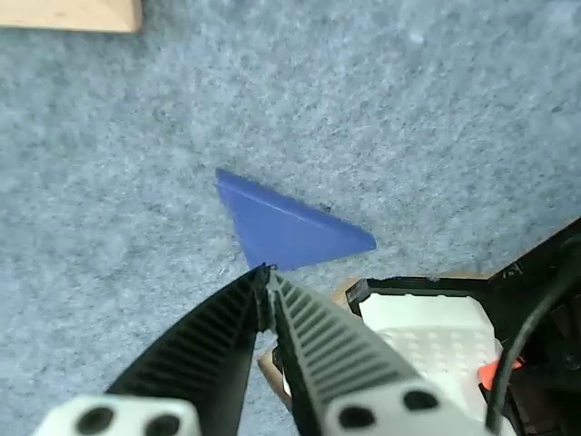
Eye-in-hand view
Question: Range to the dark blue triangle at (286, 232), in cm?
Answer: Approximately 15.1 centimeters.

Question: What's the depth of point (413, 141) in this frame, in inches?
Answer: Approximately 5.3 inches.

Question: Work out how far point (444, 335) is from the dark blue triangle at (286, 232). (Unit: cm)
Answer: They're about 8.5 centimeters apart.

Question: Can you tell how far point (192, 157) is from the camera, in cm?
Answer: 13.4 centimeters.

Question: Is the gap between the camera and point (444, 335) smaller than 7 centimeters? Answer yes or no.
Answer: no

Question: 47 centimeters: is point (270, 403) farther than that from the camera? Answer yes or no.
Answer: no

